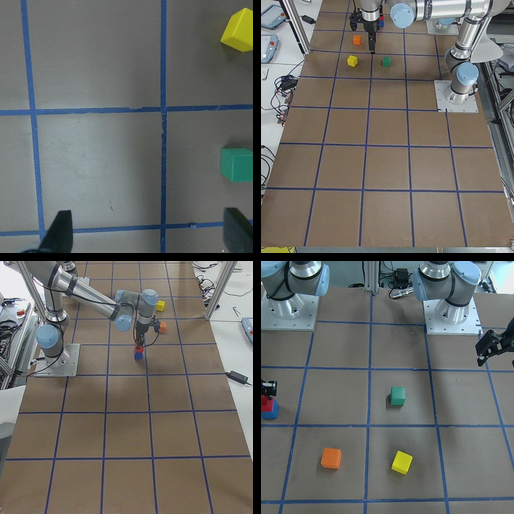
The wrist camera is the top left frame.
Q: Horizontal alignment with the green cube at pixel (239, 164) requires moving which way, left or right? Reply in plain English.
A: From what I can see, right.
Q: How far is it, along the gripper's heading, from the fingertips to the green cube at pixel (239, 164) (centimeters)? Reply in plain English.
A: I'd say 27.5cm.
